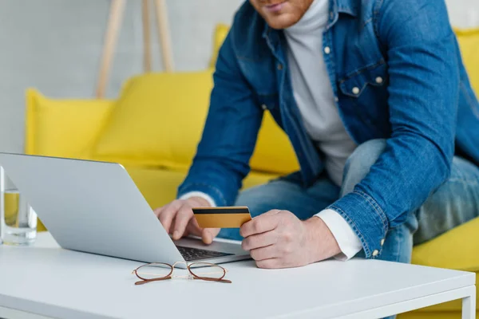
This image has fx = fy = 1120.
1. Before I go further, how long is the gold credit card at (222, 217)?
About 0.08 m.
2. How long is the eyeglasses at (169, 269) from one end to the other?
About 0.14 m.
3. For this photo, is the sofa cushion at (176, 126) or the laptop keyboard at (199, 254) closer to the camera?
The laptop keyboard.
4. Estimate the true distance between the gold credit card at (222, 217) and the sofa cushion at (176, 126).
About 1.60 m.
